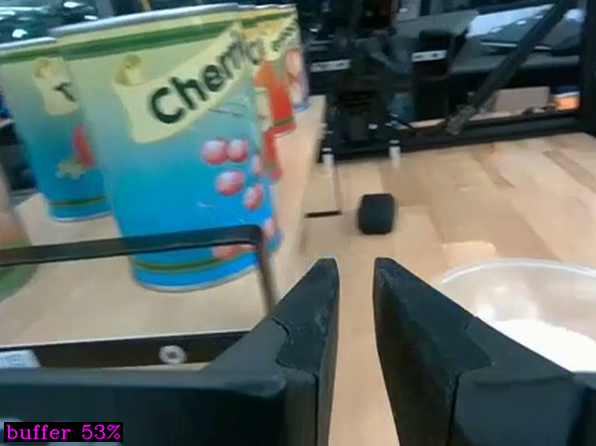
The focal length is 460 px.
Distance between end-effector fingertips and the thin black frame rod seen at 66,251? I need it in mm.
93 millimeters.
